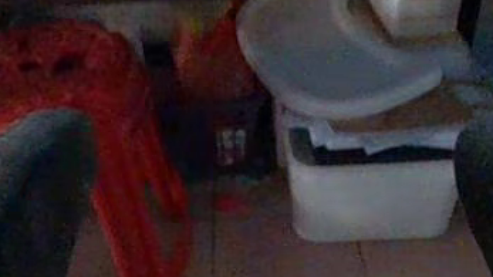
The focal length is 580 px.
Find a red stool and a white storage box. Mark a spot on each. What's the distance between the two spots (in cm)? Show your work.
Red stool: at (19, 73), depth: about 75.4 cm
White storage box: at (424, 10), depth: about 104.1 cm
Gap in the image plane: about 63.2 cm
Depth gap = 104.1 - 75.4 = 28.7 cm
Distance = sqrt(gap in the image plane^2 + depth gap^2) = sqrt(63.2^2 + 28.7^2) = 69.4 cm
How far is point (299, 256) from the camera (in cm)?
103.0
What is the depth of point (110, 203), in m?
0.746
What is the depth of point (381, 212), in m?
1.002
